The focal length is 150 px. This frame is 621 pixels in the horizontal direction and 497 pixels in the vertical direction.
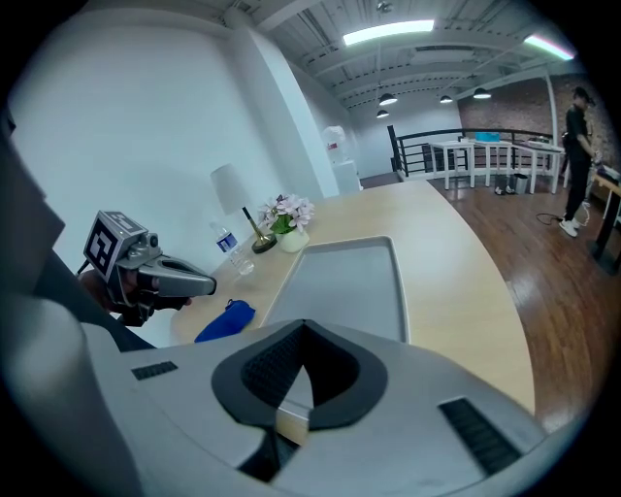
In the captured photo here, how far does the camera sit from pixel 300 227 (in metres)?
0.466

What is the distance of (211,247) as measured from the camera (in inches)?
26.79

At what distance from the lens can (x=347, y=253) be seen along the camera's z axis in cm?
38.6

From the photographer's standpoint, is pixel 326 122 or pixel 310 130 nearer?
pixel 310 130

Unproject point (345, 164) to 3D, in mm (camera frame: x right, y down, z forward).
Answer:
(456, -1001, 1648)

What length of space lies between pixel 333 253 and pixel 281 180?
107.6cm

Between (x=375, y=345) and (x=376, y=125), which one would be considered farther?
(x=376, y=125)

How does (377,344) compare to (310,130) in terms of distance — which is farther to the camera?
(310,130)

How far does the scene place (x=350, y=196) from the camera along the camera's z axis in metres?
0.795

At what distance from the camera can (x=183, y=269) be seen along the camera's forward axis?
0.195m

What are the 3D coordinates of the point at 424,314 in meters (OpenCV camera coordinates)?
(0.192, 0.115, 0.193)

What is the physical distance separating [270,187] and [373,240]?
0.987 metres

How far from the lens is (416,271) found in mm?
266

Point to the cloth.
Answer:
(225, 319)

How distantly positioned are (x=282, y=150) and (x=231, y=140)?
477mm

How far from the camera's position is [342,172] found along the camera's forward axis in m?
1.706

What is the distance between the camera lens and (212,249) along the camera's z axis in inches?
27.17

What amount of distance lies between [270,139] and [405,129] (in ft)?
17.082
